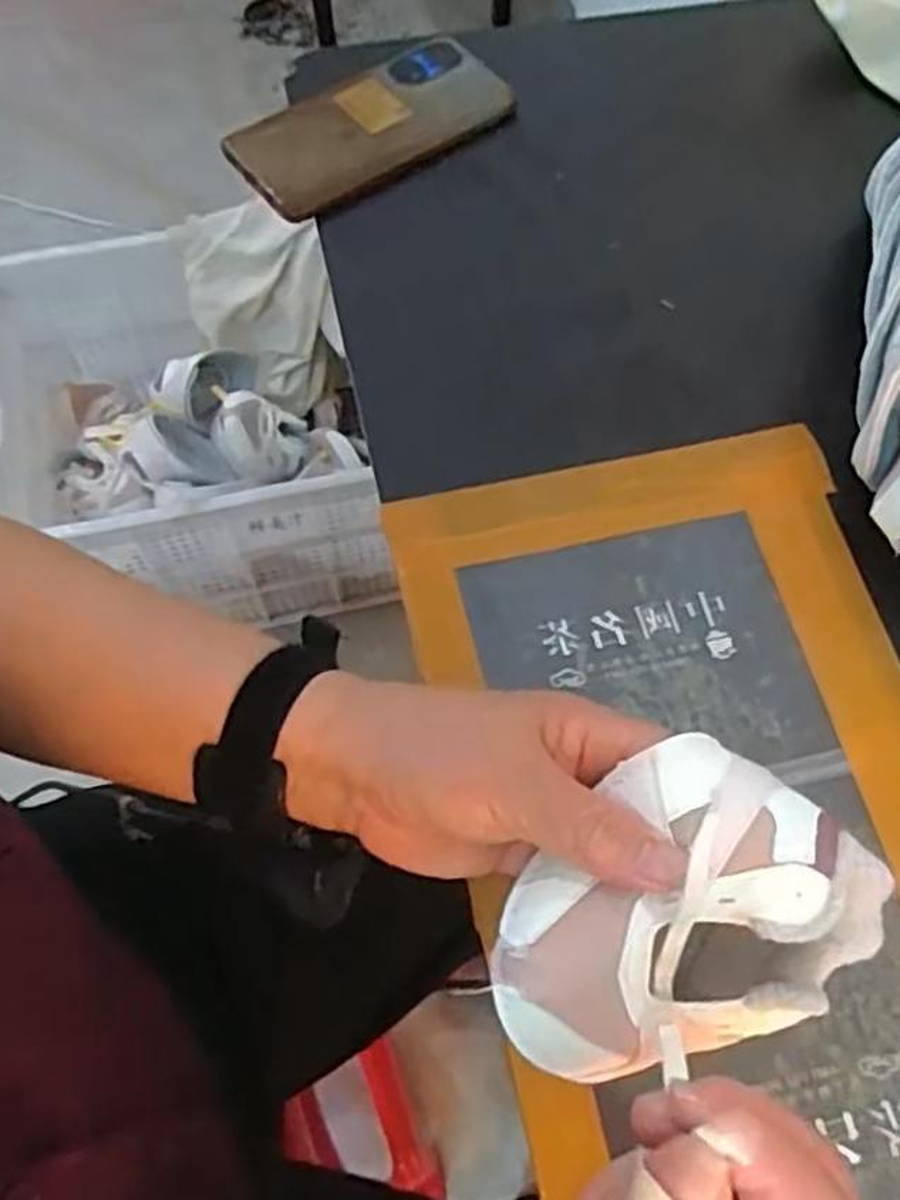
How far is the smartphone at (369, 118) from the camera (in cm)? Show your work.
Opposite edges: (253, 189), (492, 70)
Actual span parallel to the image plane ~ 15.6 cm
Span in pixels = sqrt((492 - 253)**2 + (189 - 70)**2) = 267 px
Focal length ~ 900 px
Distance from the camera = focal length * actual span / span in pixels = 900 * 15.6 / 267 = 52.6 cm
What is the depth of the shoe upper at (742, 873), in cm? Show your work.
Opposite edges: (798, 791), (552, 1075)
Actual span parallel to the image plane ~ 12.5 cm
Span in pixels = sqrt((798 - 552)**2 + (1075 - 791)**2) = 376 px
Distance from the camera = focal length * actual span / span in pixels = 900 * 12.5 / 376 = 29.9 cm
